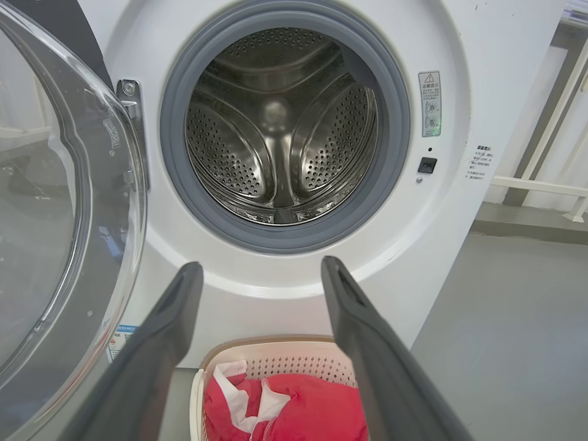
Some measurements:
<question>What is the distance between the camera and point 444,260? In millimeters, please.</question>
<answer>I'd estimate 463mm.</answer>
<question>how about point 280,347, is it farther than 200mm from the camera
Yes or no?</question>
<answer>yes</answer>
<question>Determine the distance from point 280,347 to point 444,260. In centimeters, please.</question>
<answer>It's about 29.3cm.</answer>
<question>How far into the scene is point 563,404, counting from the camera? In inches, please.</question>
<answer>Somewhere near 23.9in.</answer>
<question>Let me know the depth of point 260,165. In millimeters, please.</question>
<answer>The depth is 670mm.</answer>
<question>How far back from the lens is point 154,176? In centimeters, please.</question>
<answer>Maybe 36.8cm.</answer>
